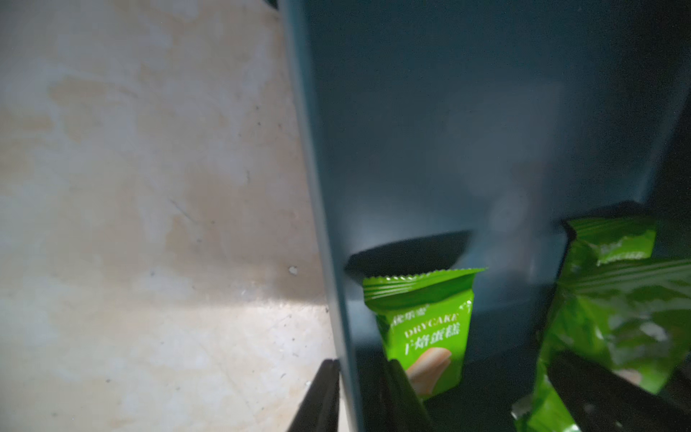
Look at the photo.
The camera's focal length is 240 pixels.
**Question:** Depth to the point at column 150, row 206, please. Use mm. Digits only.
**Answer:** 83

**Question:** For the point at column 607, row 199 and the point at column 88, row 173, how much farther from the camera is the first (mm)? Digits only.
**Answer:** 46

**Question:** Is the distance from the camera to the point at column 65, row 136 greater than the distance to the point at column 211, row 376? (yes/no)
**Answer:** no

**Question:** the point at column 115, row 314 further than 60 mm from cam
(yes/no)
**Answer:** yes

